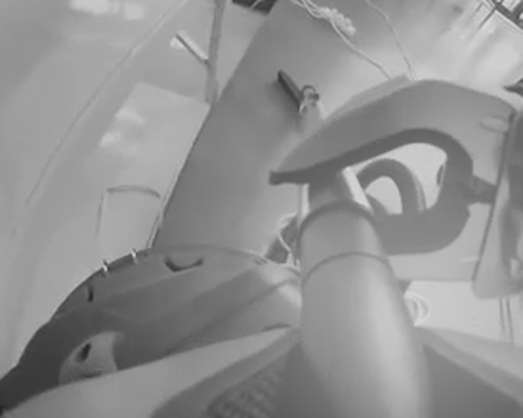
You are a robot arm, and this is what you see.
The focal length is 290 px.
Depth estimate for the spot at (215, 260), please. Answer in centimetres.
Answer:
29.1
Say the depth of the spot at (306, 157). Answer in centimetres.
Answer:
12.3
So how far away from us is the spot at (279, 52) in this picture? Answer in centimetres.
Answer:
103.2
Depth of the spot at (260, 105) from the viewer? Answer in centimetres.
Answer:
88.5
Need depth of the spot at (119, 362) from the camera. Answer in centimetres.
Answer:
15.4
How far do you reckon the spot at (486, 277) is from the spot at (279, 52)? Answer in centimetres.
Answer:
112.2
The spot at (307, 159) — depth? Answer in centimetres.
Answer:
12.3
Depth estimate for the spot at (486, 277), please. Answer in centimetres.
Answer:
11.5
